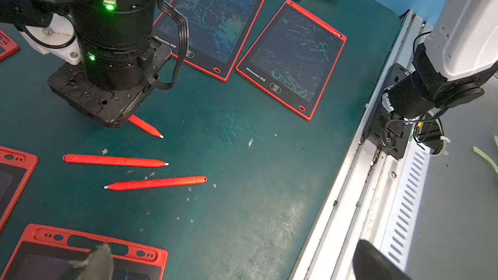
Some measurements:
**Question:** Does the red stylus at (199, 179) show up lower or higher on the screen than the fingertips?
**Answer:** higher

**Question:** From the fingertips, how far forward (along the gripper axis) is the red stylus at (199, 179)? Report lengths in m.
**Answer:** 0.169

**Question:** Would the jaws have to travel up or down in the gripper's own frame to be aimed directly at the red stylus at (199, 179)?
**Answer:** down

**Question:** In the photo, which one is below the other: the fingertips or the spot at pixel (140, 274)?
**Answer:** the spot at pixel (140, 274)

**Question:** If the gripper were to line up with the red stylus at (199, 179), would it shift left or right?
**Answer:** left

